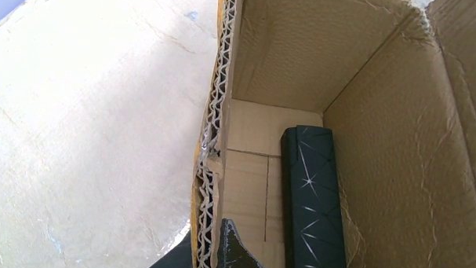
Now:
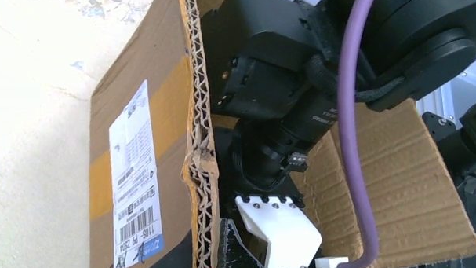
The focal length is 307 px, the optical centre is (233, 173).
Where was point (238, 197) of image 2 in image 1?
moved
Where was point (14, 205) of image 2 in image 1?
[116, 142]
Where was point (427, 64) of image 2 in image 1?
moved
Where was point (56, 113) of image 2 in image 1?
[164, 61]
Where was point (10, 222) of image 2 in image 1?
[111, 157]
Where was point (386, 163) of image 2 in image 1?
out of view
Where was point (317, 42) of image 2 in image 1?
moved
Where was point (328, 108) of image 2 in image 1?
moved
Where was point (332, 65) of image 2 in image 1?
moved
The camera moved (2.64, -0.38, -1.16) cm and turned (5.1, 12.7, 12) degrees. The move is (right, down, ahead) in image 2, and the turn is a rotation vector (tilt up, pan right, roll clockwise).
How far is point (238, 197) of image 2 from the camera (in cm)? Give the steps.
Same point in image 1: it moved, so can't triangulate
Depth by eye ≈ 23.5 cm
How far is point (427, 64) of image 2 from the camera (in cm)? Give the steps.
Same point in image 1: it moved, so can't triangulate
Depth by eye ≈ 15.0 cm
